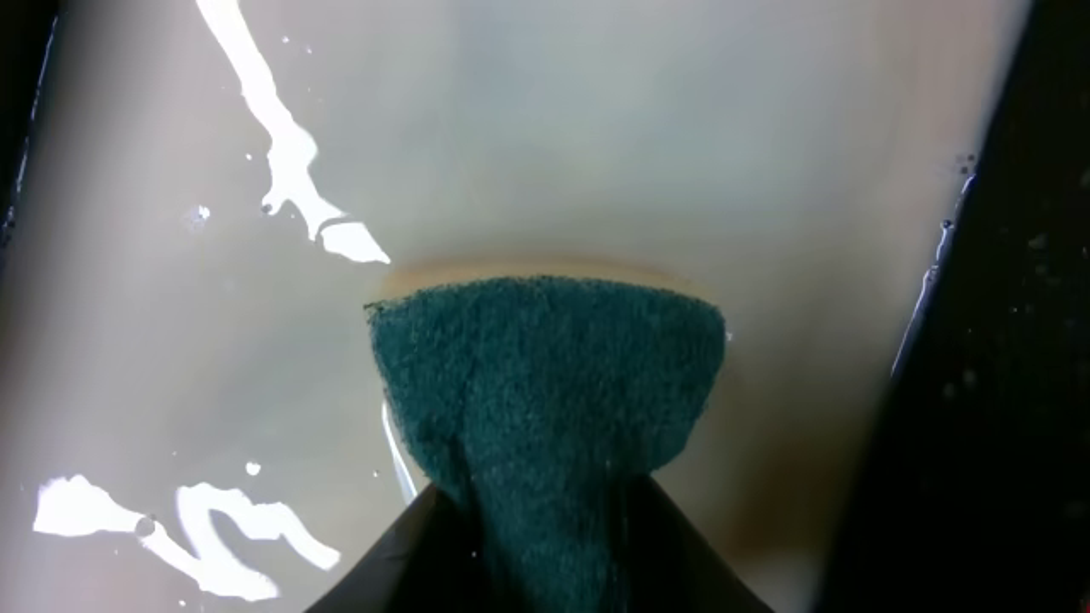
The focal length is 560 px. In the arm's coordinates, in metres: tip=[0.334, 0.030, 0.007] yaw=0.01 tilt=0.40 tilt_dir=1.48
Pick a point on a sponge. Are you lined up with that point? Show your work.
Sponge: at (547, 368)
Going straight down, the gripper lands at: (541, 503)
Error right in the image ≈ 0.000 m
Error up in the image ≈ 0.025 m
Image right, in the arm's axes = (cos(yaw), sin(yaw)) = (cos(0.01), sin(0.01)) = (1.000, 0.010)
Image up, in the arm's axes = (-sin(yaw), cos(yaw)) = (-0.010, 1.000)
Move = error right × image right + error up × image up = 0.000 × (1.000, 0.010) + 0.025 × (-0.010, 1.000) = (0.000, 0.025) m
New position = tip + move = (0.334, 0.030) + (0.000, 0.025) = (0.334, 0.055) m
Length of the move = √(0.000² + 0.025²) = 0.025 m
Lined up (within 0.02 m)? 0.025 ≥ 0.02, so no
